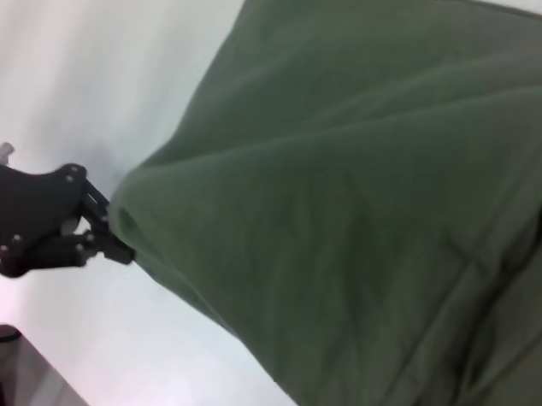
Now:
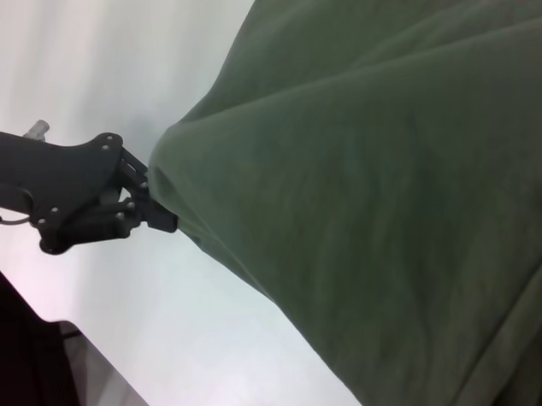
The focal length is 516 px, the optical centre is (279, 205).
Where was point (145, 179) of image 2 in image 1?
[106, 213]
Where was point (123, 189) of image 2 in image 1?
[82, 218]
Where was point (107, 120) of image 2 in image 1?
[66, 143]
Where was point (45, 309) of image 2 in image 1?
out of view
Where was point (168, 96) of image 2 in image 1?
[131, 129]
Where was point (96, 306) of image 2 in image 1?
[42, 320]
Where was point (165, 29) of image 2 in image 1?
[132, 66]
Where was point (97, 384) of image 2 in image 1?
[28, 390]
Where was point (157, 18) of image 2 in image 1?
[126, 54]
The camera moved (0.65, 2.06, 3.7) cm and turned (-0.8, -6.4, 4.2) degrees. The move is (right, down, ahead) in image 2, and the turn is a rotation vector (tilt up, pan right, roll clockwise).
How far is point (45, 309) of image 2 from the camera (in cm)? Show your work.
In image 1: out of view, so can't triangulate
Depth ≈ 46.6 cm
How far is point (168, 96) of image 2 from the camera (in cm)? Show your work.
In image 1: (131, 129)
Lens distortion: small
Without the rotation = (131, 129) rotated by (0.8, 6.4, -4.2) degrees = (186, 132)
Shift in y = 132 - 96 = 36 px
Pixels from centre = 132 - 205 = -73 px
Depth = (focal length * move down - pixels from centre * move ahead) / shift = (516 * 2.06 - (-73) * 3.7) / 36 = (1062.96 - (-270.1)) / 36 = 1333.06 / 36 = 37.0 cm
